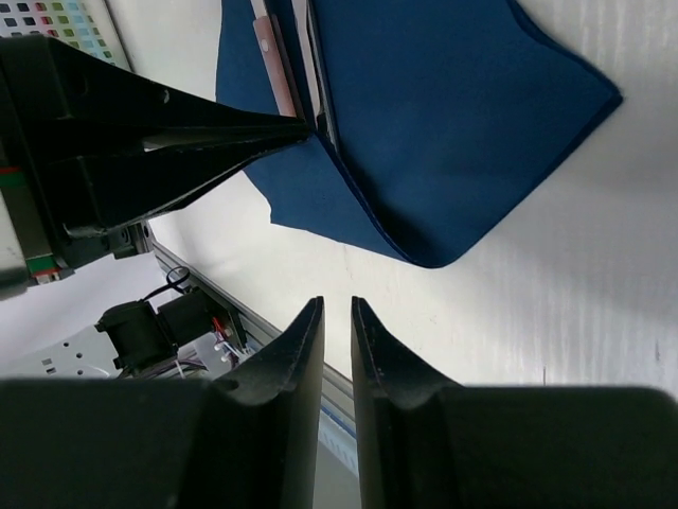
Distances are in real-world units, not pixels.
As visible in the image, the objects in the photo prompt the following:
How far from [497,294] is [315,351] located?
0.113m

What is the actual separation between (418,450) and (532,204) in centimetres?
13.5

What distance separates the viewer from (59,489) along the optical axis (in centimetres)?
2.5

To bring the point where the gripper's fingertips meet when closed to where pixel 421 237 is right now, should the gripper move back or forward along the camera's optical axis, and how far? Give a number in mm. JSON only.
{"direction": "forward", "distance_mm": 46}

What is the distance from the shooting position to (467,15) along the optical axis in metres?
0.134

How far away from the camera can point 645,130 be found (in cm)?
11.3

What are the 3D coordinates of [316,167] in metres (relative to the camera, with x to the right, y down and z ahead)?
(-0.012, -0.053, 0.230)

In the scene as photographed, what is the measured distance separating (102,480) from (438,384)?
56 mm

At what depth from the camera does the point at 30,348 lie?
2.371 feet

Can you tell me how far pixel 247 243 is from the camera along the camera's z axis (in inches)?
14.72

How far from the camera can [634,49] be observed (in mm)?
108

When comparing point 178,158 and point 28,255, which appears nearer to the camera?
point 28,255

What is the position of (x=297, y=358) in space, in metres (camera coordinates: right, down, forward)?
(-0.009, 0.022, 0.087)

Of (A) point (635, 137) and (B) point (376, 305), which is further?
(B) point (376, 305)

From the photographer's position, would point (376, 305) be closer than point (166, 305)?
Yes

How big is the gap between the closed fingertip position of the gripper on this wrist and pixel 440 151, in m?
0.079

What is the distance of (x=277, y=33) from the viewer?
0.208m

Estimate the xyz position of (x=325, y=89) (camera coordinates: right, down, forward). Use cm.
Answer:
(-0.6, -8.6, 20.1)

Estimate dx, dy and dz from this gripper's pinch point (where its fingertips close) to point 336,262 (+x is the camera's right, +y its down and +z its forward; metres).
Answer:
(0.001, -0.015, 0.122)

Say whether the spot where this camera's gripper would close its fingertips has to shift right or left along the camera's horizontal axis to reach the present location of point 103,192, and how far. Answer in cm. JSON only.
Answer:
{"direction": "left", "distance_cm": 6.7}

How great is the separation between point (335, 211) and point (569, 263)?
0.420 ft

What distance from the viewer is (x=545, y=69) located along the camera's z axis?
12.3 cm

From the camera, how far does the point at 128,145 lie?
13.4 cm

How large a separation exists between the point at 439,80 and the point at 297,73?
9.2cm

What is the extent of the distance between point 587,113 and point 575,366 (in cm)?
10.2

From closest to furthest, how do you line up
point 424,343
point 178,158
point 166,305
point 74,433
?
point 74,433, point 178,158, point 424,343, point 166,305

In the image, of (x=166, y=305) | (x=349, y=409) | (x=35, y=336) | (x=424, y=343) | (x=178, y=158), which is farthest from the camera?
(x=35, y=336)
